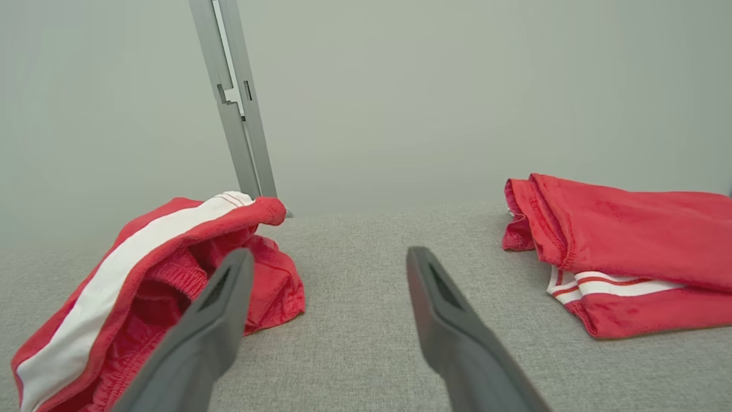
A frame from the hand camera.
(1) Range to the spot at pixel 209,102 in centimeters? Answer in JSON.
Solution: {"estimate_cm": 70.9}
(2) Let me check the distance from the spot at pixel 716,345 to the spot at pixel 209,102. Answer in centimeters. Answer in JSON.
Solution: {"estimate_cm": 74.3}
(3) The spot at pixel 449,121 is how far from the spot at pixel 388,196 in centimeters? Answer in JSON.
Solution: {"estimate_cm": 18.3}
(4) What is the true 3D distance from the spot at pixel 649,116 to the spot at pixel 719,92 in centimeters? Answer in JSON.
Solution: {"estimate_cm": 12.2}
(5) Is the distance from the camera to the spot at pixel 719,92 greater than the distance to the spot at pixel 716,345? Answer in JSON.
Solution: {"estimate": true}
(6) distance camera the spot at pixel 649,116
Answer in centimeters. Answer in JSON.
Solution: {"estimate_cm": 76.0}
